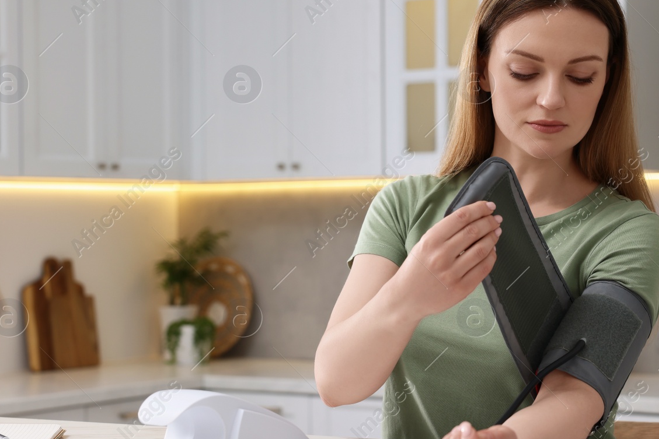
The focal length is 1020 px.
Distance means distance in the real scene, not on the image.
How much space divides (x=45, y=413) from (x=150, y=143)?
955mm

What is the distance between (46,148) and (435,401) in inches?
77.7

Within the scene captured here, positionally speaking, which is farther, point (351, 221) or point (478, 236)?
point (351, 221)

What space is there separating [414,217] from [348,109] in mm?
1822

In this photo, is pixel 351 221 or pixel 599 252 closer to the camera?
pixel 599 252

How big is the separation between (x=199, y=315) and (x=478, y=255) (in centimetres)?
271

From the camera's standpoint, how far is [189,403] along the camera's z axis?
939 millimetres

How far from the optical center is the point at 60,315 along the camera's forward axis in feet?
10.4

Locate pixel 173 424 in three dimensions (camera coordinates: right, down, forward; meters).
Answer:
(-0.15, 0.19, 0.97)

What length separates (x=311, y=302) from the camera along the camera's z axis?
3442mm

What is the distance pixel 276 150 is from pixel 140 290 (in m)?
0.76

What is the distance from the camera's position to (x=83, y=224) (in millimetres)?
3293

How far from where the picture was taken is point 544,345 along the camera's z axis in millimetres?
1001

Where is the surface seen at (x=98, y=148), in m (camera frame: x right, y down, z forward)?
(-0.68, -0.21, 3.05)

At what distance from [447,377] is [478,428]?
68 mm

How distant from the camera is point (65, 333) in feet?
10.4

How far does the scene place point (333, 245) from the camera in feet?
11.1

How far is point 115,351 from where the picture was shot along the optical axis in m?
3.42

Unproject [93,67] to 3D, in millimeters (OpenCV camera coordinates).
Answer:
(-694, -449, 3030)

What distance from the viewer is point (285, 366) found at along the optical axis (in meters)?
3.26

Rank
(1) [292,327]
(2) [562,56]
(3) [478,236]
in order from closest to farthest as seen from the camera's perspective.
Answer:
(3) [478,236] < (2) [562,56] < (1) [292,327]

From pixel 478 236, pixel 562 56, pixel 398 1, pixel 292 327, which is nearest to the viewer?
pixel 478 236

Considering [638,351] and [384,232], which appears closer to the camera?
[638,351]
